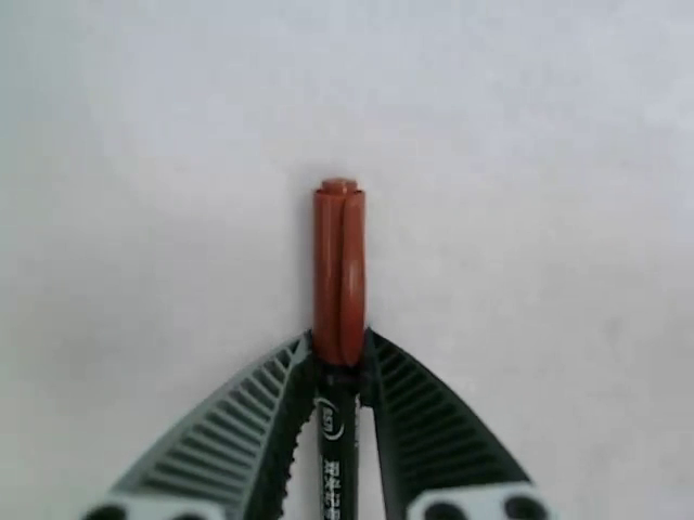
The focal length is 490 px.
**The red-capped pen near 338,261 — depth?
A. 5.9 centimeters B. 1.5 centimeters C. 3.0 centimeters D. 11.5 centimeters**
D

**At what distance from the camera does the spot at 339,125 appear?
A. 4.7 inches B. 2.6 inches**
A

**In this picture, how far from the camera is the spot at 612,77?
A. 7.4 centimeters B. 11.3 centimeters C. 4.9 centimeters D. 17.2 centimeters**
B

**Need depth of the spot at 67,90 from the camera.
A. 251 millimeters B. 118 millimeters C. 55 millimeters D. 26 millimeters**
B

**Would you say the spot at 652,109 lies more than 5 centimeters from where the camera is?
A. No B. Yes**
B

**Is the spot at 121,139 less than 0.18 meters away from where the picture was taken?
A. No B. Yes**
B

